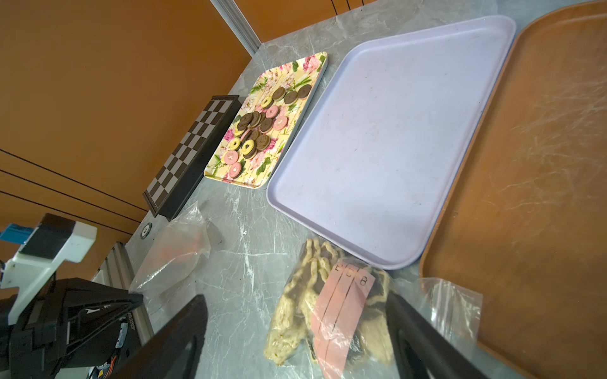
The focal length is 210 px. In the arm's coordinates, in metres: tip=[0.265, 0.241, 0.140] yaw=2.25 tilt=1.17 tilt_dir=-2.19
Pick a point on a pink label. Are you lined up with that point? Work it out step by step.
Pink label: at (342, 297)
Spot straight below the gripper: (376, 328)
Offset right in the image: about -0.018 m
Offset up in the image: about 0.019 m
Image right, in the arm's axes = (cos(yaw), sin(yaw)) = (cos(2.25), sin(2.25)) = (-0.628, 0.778)
Image up, in the arm's axes = (-sin(yaw), cos(yaw)) = (-0.778, -0.628)
Move = offset right * image right + offset up * image up = -0.018 * (-0.628, 0.778) + 0.019 * (-0.778, -0.628) = (-0.003, -0.026) m
Goal = tip + move = (0.265, 0.241) + (-0.003, -0.026) = (0.262, 0.215) m
Distance to move = sqrt((-0.003)^2 + (-0.026)^2) = 0.026 m
Lined up (within 0.02 m)? 0.026 >= 0.02, so no
